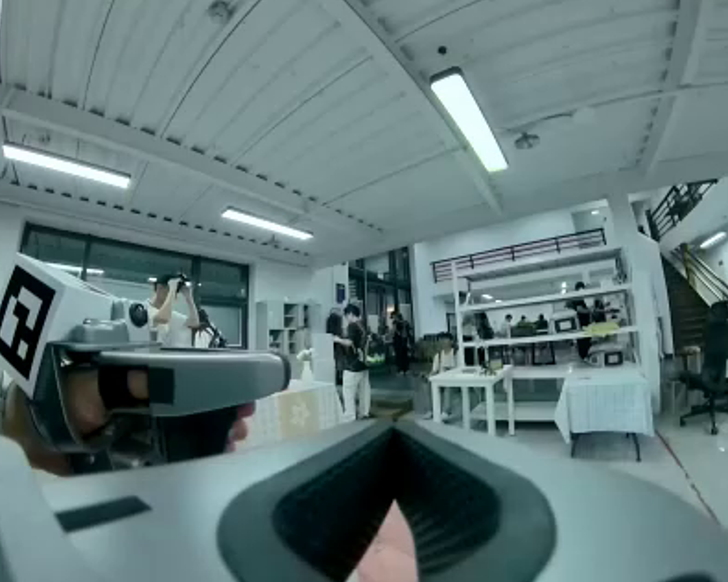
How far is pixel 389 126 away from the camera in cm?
201.8

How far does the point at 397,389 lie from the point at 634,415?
11.689 ft

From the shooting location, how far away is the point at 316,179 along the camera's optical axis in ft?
9.015

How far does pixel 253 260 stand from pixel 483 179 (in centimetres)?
368.9

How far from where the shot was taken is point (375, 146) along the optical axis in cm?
227.8

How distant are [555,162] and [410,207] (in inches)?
71.14

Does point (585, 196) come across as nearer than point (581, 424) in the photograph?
No

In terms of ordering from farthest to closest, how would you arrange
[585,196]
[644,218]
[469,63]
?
1. [644,218]
2. [585,196]
3. [469,63]

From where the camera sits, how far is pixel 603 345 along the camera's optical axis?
222.1 cm

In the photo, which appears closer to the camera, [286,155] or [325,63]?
[325,63]

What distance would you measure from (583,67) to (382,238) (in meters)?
3.373

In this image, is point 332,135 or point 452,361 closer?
point 332,135

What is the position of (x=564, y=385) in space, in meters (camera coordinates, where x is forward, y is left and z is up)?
(1.739, -1.515, -0.741)

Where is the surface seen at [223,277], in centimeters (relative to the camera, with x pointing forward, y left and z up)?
(445.5, 232.9, 22.5)

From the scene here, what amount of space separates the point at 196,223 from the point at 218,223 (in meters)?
0.309

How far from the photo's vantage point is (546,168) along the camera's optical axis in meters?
2.498

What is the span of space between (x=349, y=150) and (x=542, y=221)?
647.9 centimetres

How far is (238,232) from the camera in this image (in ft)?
13.052

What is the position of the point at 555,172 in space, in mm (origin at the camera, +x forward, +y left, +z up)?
(2546, -2128, 1360)

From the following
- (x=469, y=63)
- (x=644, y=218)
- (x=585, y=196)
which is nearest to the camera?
(x=469, y=63)

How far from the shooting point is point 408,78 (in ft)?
4.583

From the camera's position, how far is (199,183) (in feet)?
8.670

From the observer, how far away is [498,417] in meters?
2.577
